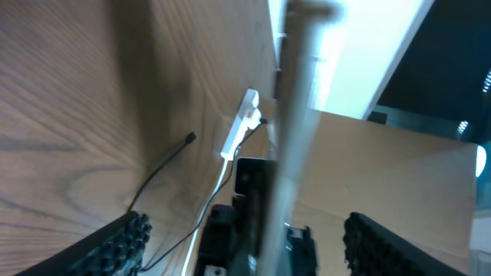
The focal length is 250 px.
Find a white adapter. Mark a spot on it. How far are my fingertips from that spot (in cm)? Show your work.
Where the fingertips would meet: at (245, 226), depth ~ 9.5 cm
White adapter: at (248, 117), depth ~ 68.0 cm
Ahead = object depth - fingertip depth = 68.0 - 9.5 = 58.5 cm
Right of the fingertips ~ 0.2 cm
Down from the fingertips ~ -9.0 cm
Distance = sqrt(ahead**2 + right**2 + down**2) = sqrt(58.5**2 + 0.2**2 + (-9.0)**2) = 59.2 cm
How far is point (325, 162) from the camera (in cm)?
107.0
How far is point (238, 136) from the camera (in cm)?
67.7
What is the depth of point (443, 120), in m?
1.221
